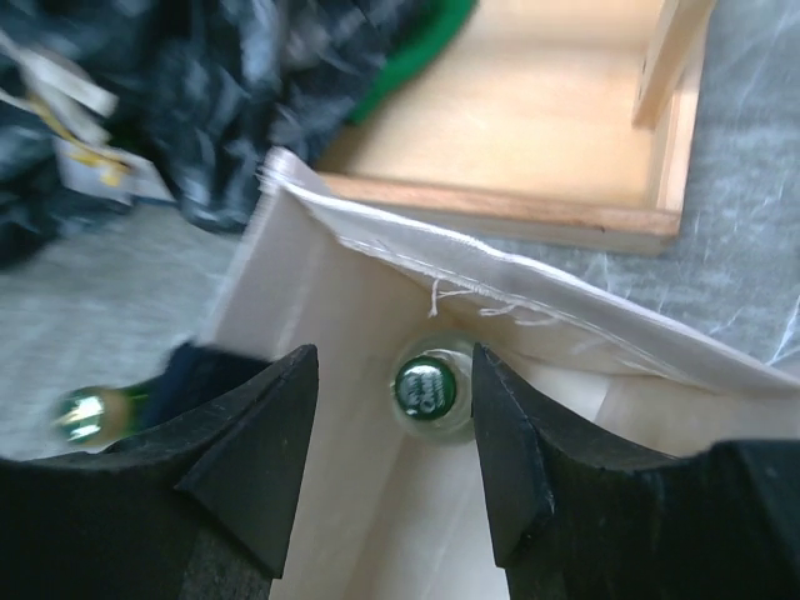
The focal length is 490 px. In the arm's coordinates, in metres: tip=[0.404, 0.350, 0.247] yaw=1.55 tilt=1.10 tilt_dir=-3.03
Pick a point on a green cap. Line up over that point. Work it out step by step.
Green cap: at (426, 380)
Spot straight below the gripper: (434, 369)
Error right in the image ≈ -0.003 m
Error up in the image ≈ -0.004 m
Image right, in the arm's axes = (cos(yaw), sin(yaw)) = (cos(1.55), sin(1.55)) = (0.021, 1.000)
Image up, in the arm's axes = (-sin(yaw), cos(yaw)) = (-1.000, 0.021)
Move = error right * image right + error up * image up = -0.003 * (0.021, 1.000) + (-0.004) * (-1.000, 0.021) = (0.004, -0.003) m
New position = tip + move = (0.404, 0.350) + (0.004, -0.003) = (0.408, 0.347) m
Length of the move = sqrt(0.004^2 + (-0.003)^2) = 0.005 m
Lined up before the move (within 0.02 m)? 0.005 < 0.02, so yes
